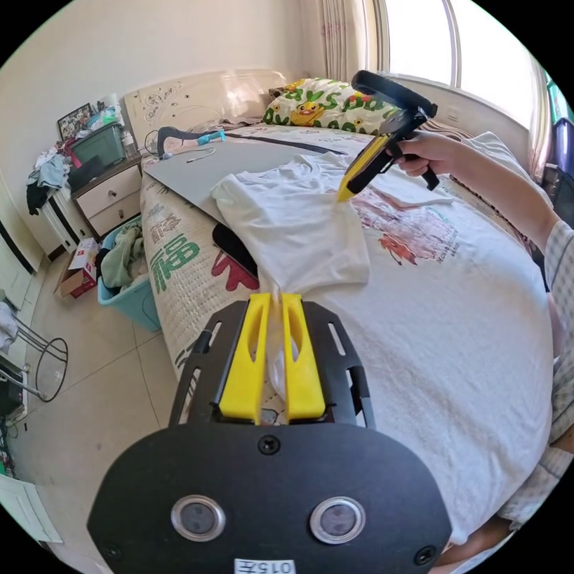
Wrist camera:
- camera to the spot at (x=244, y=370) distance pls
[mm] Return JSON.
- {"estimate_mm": 72}
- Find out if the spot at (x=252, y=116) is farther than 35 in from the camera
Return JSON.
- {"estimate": true}
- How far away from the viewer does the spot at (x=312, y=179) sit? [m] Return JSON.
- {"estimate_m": 0.453}
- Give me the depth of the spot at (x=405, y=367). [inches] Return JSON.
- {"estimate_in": 6.6}
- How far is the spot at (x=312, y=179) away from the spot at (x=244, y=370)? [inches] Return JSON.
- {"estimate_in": 19.4}
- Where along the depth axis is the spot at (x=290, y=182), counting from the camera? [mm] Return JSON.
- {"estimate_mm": 442}
